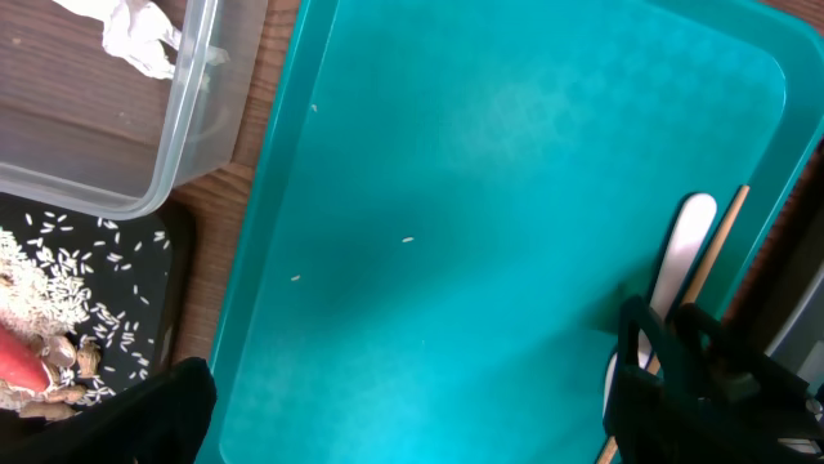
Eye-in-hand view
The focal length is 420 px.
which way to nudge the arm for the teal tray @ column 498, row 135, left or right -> right
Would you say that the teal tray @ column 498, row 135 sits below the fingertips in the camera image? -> no
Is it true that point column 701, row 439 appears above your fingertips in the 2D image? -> no
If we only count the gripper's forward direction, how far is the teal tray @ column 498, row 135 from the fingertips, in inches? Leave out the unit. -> 7.1
